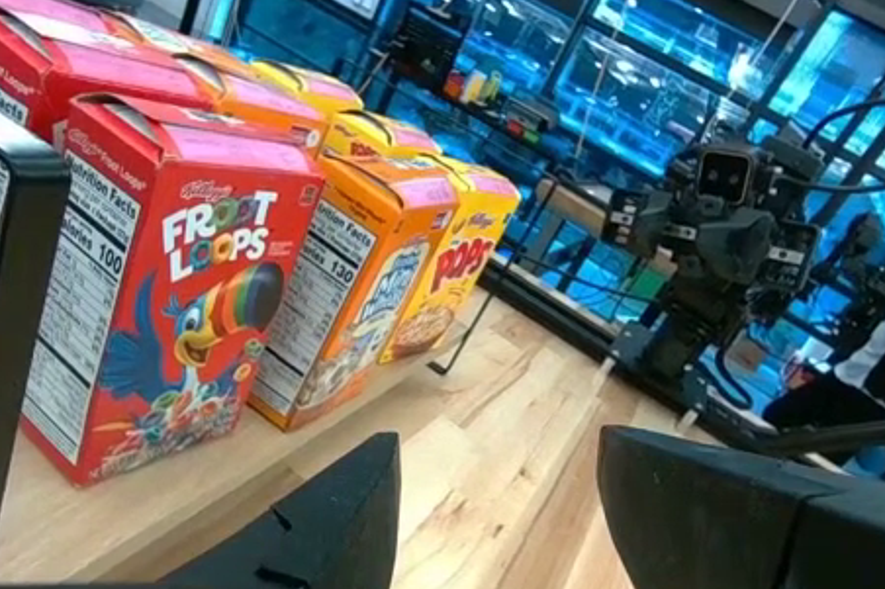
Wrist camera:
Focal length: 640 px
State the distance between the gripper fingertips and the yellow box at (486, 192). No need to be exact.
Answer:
About 0.23 meters
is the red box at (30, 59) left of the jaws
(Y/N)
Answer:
Y
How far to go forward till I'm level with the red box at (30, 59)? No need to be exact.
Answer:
About 0.11 meters
